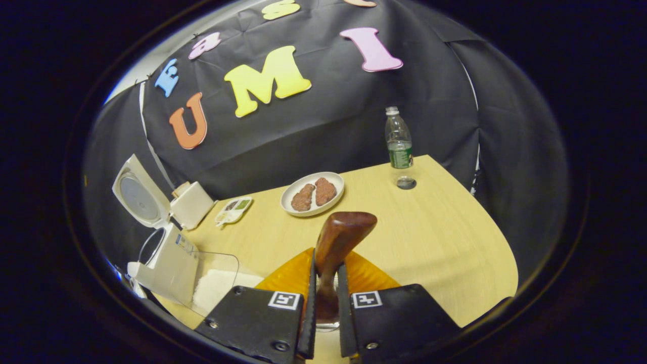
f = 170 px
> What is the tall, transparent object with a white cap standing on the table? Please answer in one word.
Bottle
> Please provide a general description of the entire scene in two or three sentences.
A gripper with two fingers holds a dark reddish-brown object above a light wooden table. On the table are a pale dish of brown food, a clear item with a green label, and a white appliance with its lid open. Colorful letters are attached to the black cloth behind the table.
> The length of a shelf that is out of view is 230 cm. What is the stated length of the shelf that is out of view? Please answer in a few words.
230 cm
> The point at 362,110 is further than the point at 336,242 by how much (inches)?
approx. 17.7 in
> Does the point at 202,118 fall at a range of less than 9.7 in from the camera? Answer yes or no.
no
